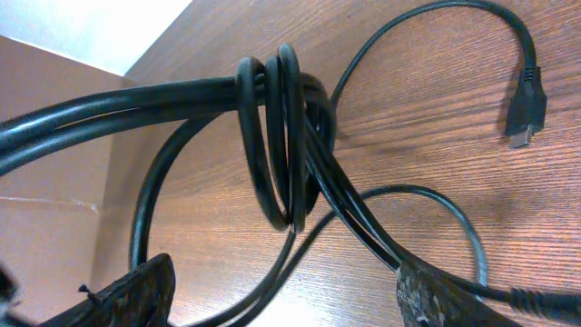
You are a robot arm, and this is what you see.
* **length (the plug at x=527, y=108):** 2.0in.
